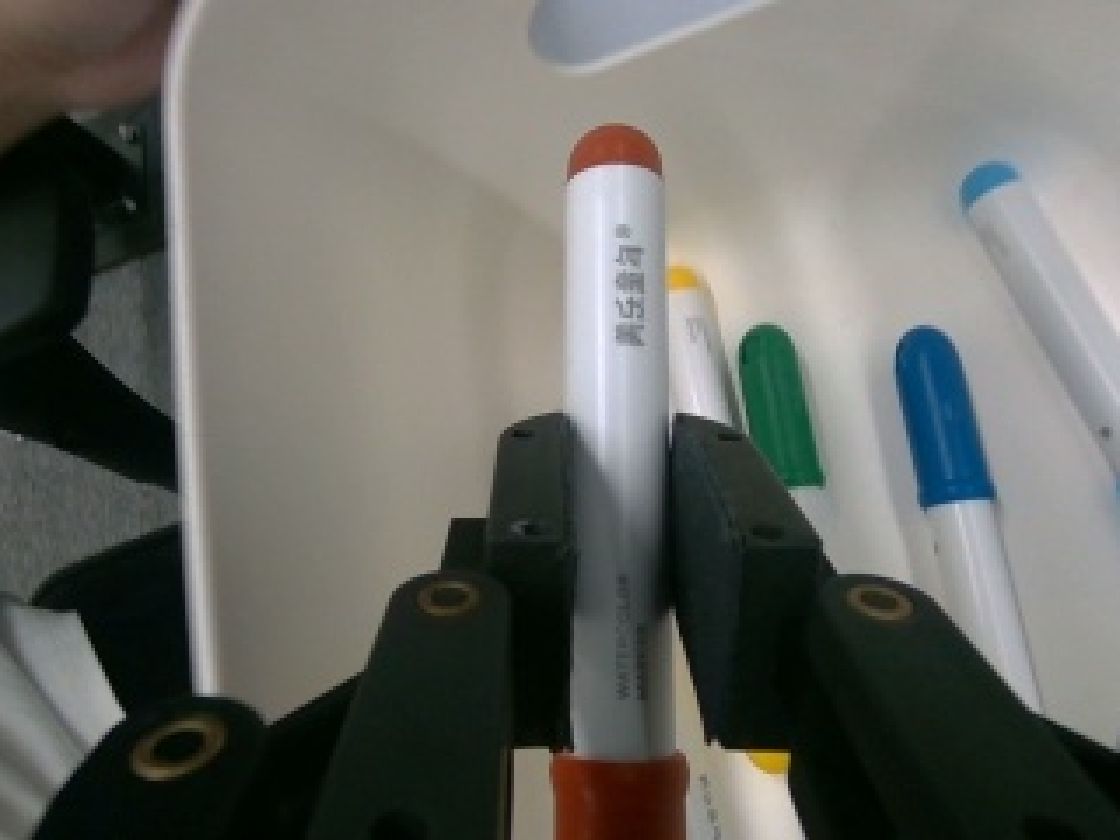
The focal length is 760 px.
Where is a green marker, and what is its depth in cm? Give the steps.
Position in the image: (775, 411)
Opposite edges: (758, 327), (793, 484)
Span in pixels = √((793 − 758)² + (484 − 327)²) = 161 px
Real span ≈ 4.4 cm
Distance from the camera = focal length × real span / span in pixels = 760 × 4.4 / 161 = 20.8 cm
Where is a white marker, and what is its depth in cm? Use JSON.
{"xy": [617, 201], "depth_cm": 10.8}
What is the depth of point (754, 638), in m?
0.074
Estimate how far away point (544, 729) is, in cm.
7.8
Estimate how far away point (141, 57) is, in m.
0.269
